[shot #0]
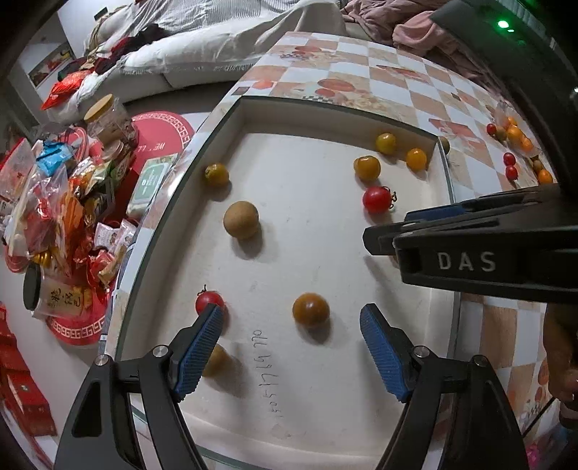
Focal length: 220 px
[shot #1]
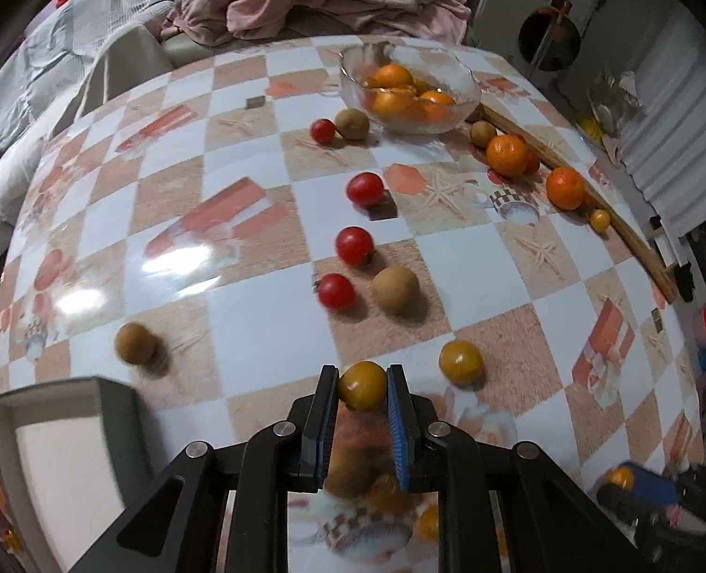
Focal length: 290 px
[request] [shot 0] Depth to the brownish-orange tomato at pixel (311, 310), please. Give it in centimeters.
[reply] 12.7
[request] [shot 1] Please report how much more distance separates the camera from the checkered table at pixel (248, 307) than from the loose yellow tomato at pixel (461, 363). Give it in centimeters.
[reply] 2.2
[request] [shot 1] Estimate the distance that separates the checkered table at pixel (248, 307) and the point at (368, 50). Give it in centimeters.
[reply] 25.7
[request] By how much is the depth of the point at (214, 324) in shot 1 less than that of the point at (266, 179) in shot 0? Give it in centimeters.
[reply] 3.5
